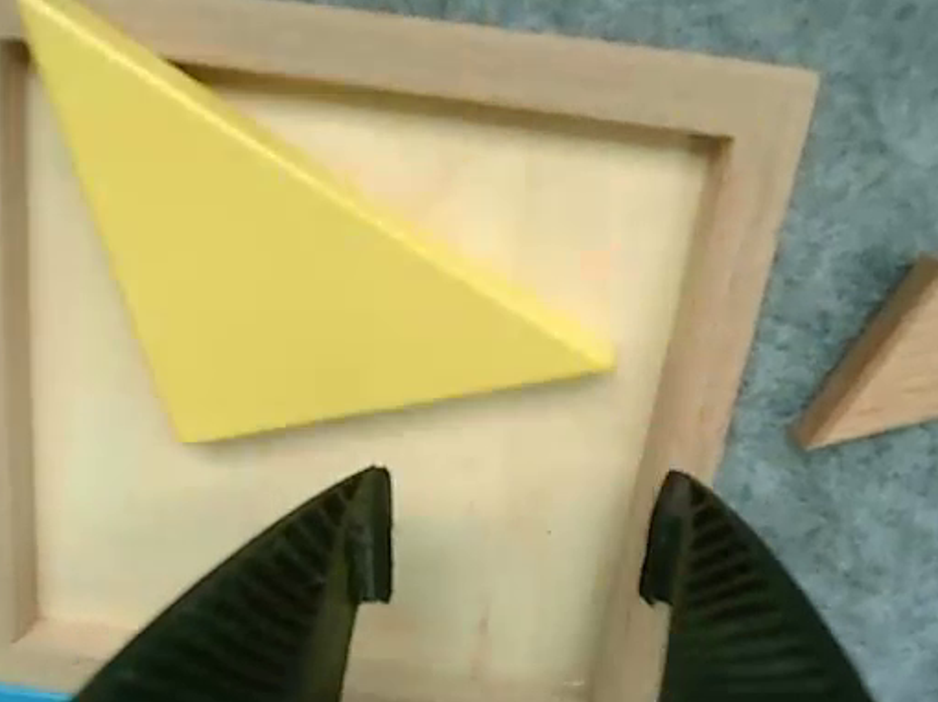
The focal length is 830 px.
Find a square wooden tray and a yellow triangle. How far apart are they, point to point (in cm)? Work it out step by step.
Square wooden tray: at (620, 177), depth ~ 12.3 cm
Yellow triangle: at (288, 306), depth ~ 12.2 cm
Difference in the image plane ~ 5.2 cm
Depth difference = 12.3 - 12.2 = 0.1 cm
Total distance = sqrt(difference in the image plane**2 + depth difference**2) = sqrt(5.2**2 + 0.1**2) = 5.2 cm
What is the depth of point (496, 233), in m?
0.126
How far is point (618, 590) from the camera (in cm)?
14.0
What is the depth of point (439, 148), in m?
0.123
